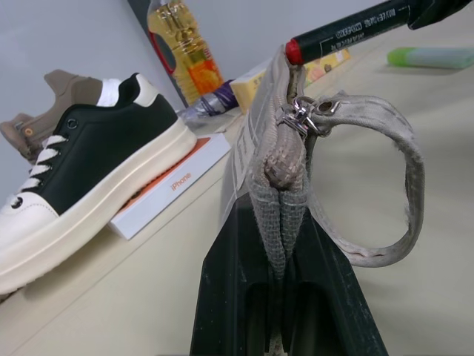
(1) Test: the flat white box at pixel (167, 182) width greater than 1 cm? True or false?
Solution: true
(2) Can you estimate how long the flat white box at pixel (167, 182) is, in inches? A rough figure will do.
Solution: 7 in
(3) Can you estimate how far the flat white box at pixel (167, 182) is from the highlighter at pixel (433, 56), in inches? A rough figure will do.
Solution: 13 in
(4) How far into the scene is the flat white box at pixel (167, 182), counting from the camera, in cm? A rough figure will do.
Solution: 33 cm
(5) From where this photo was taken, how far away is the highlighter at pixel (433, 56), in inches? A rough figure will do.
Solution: 13 in
